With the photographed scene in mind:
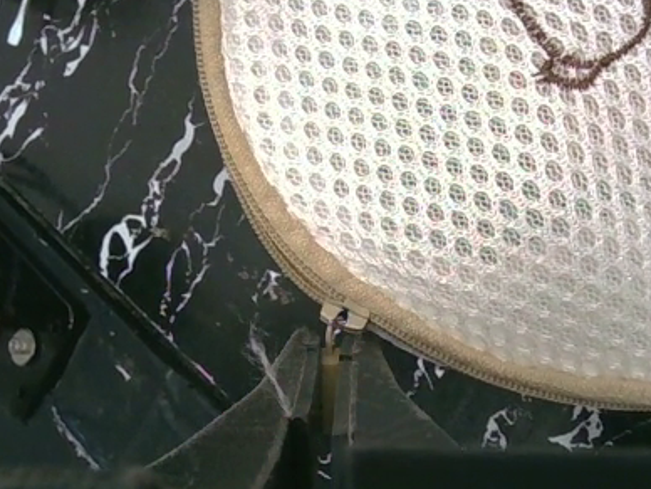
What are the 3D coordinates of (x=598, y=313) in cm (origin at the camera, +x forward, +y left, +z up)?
(12.8, -4.9, -1.2)

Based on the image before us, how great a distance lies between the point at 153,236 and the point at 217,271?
4.6cm

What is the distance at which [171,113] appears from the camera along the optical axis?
36.5cm

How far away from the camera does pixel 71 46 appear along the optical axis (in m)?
0.42

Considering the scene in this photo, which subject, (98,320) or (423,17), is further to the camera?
(98,320)

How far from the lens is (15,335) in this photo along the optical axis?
0.40 meters

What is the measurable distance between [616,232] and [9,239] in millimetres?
366

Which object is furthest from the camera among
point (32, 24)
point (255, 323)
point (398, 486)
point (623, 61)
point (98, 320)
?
point (32, 24)

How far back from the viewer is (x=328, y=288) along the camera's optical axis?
5.40 inches

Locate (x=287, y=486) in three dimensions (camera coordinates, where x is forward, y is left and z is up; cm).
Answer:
(7.2, 0.4, -2.4)

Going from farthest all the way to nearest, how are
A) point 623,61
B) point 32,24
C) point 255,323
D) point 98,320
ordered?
point 32,24, point 98,320, point 255,323, point 623,61

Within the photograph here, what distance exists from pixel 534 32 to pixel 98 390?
0.30 meters

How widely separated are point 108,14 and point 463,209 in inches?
12.99

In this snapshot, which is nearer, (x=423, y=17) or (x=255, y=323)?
(x=423, y=17)

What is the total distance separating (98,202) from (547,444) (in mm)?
257

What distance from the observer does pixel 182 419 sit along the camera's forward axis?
33.3cm

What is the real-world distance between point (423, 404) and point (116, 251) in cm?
18.3

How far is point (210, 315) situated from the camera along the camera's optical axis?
0.33m

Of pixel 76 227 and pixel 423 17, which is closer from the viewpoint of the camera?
pixel 423 17

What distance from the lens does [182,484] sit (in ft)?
0.23

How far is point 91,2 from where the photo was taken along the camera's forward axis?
416 millimetres

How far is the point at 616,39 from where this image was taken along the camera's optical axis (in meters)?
0.13

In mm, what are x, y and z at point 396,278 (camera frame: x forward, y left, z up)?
(136, -14, -6)
